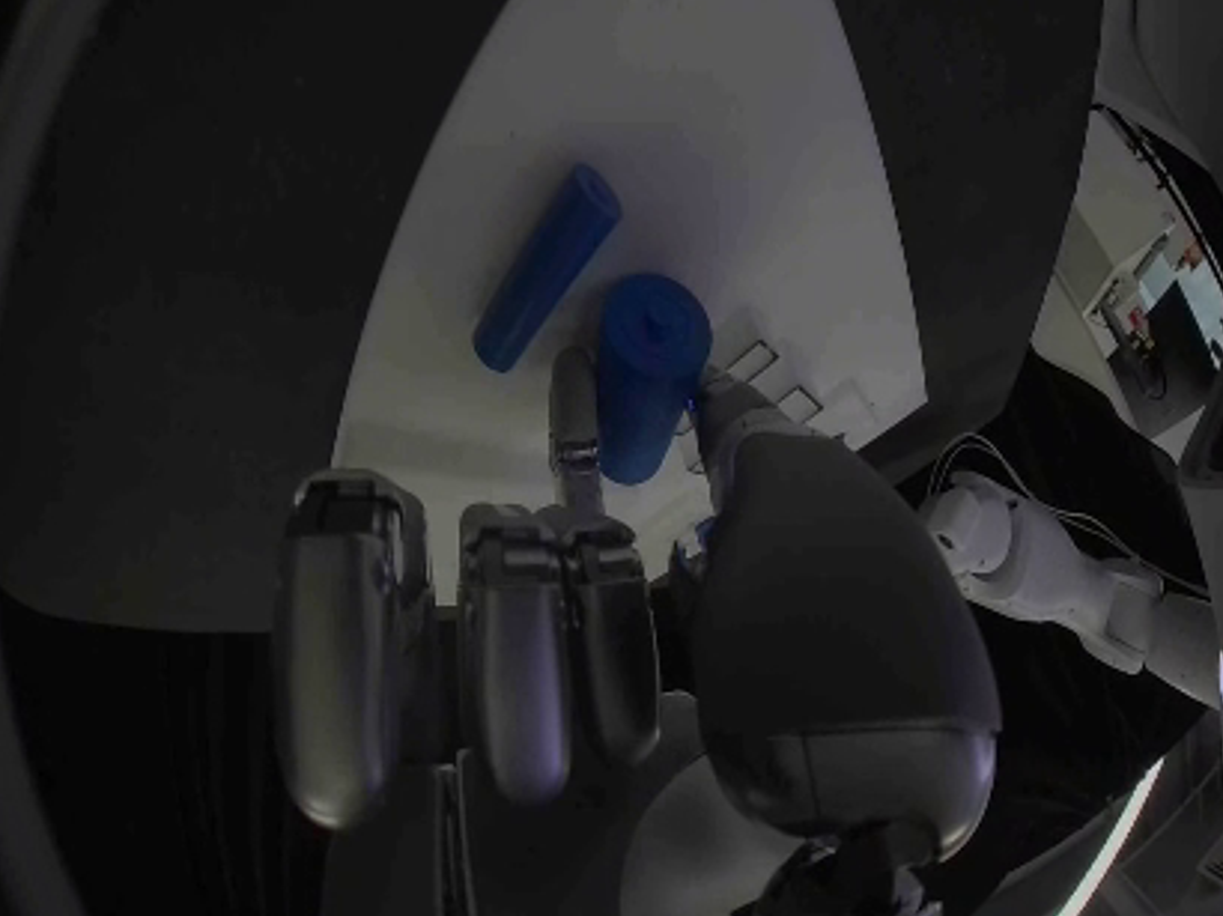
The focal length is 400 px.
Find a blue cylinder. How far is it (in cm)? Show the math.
Pixel: (547, 267)
Endpoints: (478, 357), (603, 183)
Apparent span = √((603 - 478)² + (357 - 183)²) = 214 px
Actual span ≈ 5.0 cm
Depth = focal length · actual span / apparent span = 400 · 5.0 / 214 = 9.3 cm
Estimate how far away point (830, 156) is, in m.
0.102
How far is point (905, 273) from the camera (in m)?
0.161
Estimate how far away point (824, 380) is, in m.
0.217
